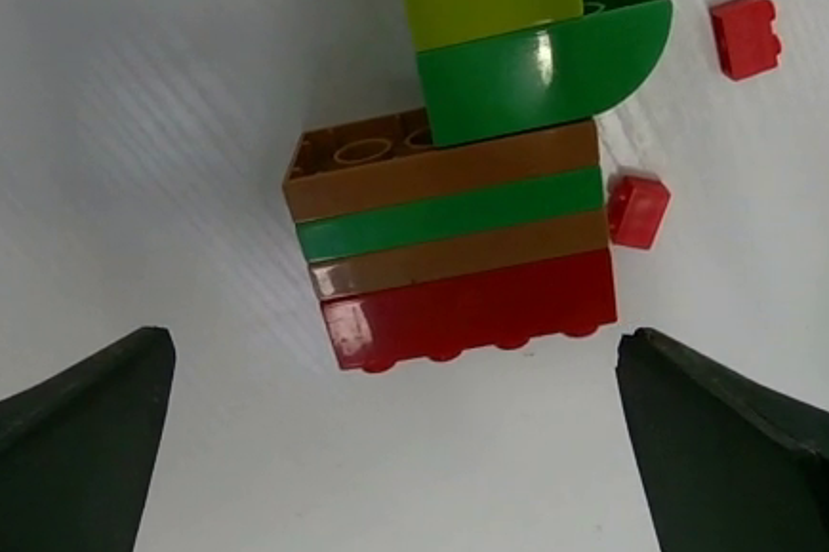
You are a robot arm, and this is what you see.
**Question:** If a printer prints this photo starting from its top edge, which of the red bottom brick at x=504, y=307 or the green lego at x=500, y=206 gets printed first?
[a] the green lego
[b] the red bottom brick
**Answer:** a

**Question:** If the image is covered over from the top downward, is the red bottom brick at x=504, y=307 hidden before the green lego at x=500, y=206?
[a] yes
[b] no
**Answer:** b

